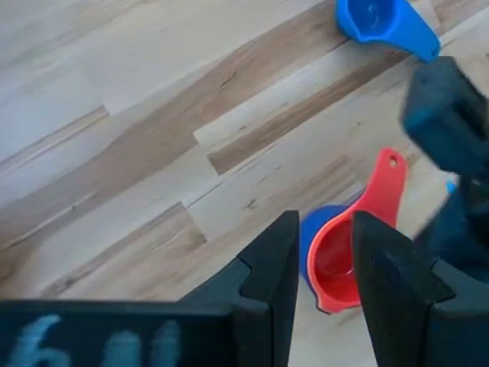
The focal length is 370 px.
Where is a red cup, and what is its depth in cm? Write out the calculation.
Pixel: (330, 269)
Opposite edges: (319, 307), (392, 150)
Size in pixels = √((392 - 319)² + (307 - 150)²) = 173 px
Real size ≈ 14.9 cm
Depth = focal length · real size / size in pixels = 370 · 14.9 / 173 = 31.9 cm
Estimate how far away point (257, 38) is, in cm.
33.4
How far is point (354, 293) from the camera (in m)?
0.320
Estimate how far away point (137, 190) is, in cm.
31.1
